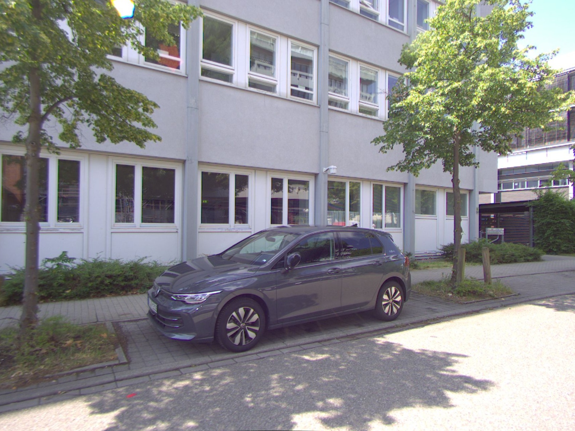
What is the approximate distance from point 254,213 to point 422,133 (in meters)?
5.49

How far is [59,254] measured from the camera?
21.9ft

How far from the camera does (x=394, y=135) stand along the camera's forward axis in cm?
787

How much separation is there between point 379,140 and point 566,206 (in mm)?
15609

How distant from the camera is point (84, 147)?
8.40 meters

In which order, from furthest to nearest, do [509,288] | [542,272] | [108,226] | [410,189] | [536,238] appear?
[536,238], [410,189], [542,272], [108,226], [509,288]

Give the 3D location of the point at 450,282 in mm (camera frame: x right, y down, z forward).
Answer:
(3690, 1453, 8141)

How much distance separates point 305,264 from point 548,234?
60.9 feet

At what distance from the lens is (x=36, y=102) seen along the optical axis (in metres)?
4.41

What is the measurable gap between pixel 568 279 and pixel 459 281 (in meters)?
4.73

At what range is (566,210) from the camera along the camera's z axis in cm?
1856

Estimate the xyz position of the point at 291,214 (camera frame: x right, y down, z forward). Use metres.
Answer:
(0.16, -0.02, 13.31)

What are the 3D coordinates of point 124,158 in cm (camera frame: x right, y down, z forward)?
(-424, -143, 905)

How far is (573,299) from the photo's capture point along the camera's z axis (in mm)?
7423

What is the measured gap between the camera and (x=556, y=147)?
1391 inches

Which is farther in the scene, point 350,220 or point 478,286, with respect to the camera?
point 350,220

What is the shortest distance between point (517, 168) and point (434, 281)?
37771 millimetres

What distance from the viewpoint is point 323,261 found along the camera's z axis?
16.5ft

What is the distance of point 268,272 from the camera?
4.40m

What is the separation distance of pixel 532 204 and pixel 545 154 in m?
22.5

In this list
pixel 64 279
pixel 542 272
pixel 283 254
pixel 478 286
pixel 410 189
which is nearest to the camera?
pixel 283 254

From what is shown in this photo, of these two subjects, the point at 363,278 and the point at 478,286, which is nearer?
the point at 363,278

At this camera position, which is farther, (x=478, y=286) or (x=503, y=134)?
(x=503, y=134)
